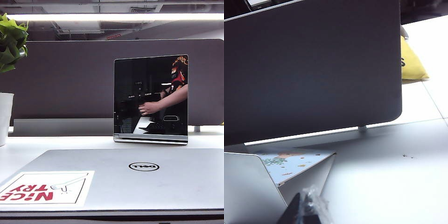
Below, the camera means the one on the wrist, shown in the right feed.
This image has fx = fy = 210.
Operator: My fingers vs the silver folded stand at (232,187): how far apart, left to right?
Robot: left by 5.6 in
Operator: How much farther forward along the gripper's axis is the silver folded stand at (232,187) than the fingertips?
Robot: 6.4 in
